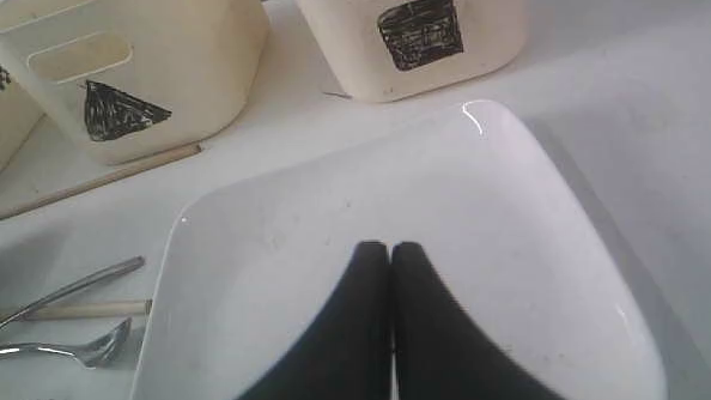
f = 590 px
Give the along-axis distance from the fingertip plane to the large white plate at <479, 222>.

Approx. 7.8 in.

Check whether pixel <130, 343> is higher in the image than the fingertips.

No.

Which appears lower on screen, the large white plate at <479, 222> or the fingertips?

The fingertips.

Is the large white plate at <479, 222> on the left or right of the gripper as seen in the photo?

Right.

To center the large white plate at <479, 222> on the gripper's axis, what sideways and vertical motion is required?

Right: 2.2 in, down: 3.8 in.

